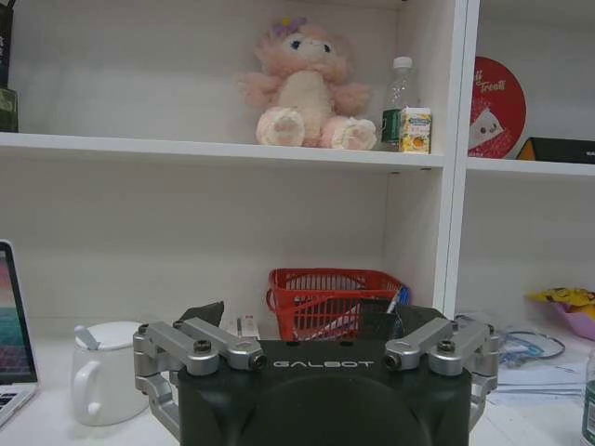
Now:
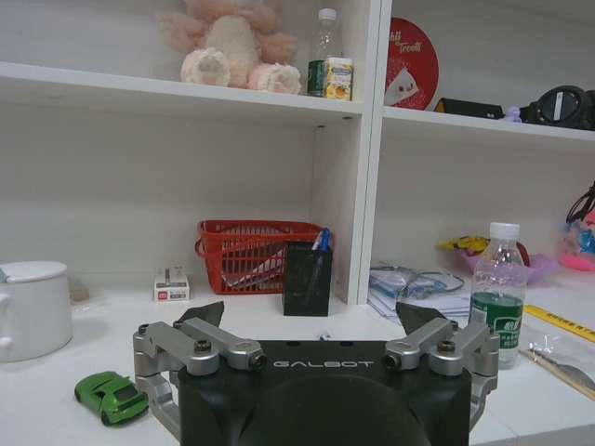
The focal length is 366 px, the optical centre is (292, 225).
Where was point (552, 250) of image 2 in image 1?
out of view
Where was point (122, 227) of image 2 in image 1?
[196, 274]
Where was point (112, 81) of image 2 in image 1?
[194, 147]
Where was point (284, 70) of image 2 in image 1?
[359, 124]
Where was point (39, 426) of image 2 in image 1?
out of view
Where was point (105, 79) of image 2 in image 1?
[187, 146]
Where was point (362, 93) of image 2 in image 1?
[442, 143]
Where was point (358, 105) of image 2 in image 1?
[438, 157]
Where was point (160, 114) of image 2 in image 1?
[234, 167]
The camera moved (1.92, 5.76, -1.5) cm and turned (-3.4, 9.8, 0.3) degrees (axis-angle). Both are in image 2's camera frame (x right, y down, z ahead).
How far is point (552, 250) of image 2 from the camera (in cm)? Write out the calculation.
Same point in image 1: out of view, so can't triangulate
Depth by eye: about 106.4 cm
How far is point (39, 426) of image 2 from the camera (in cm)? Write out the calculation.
Same point in image 1: out of view, so can't triangulate
Depth by eye: about 30.7 cm
